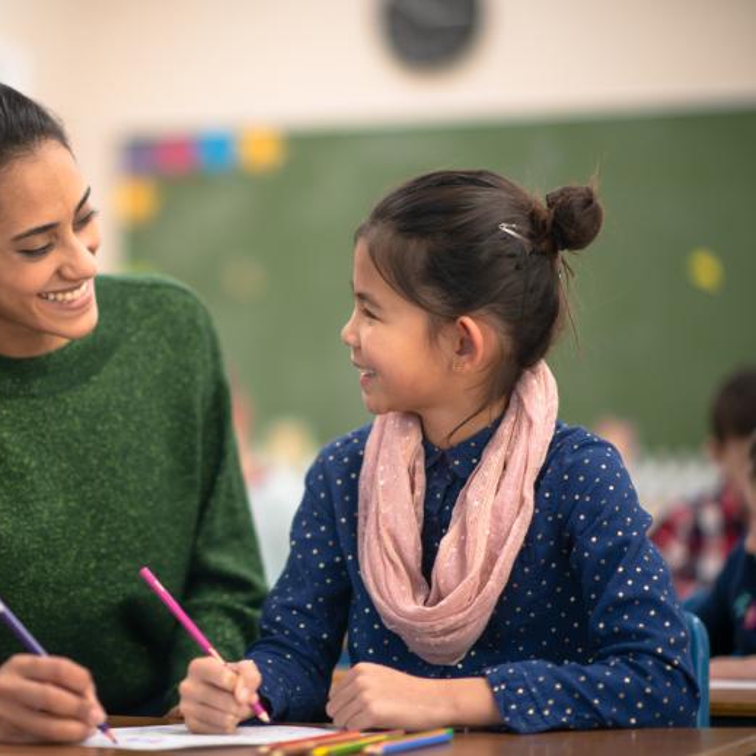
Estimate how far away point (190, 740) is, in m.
2.268
